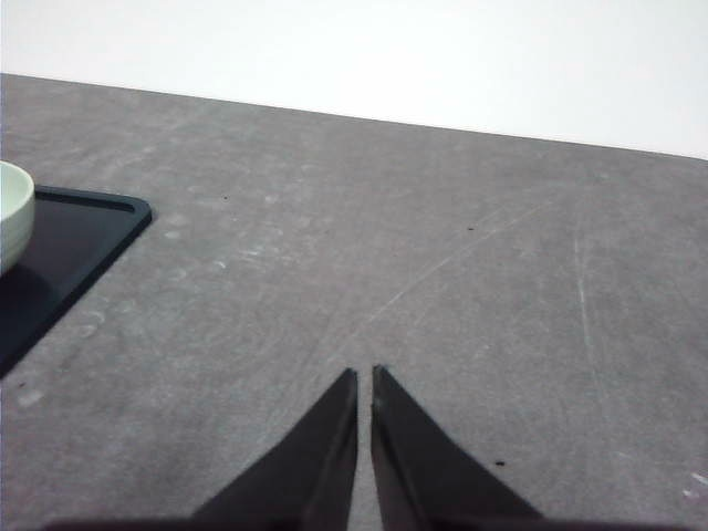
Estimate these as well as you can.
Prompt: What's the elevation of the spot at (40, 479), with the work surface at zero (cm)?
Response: Around 0 cm.

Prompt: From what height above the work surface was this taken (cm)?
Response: Around 21 cm.

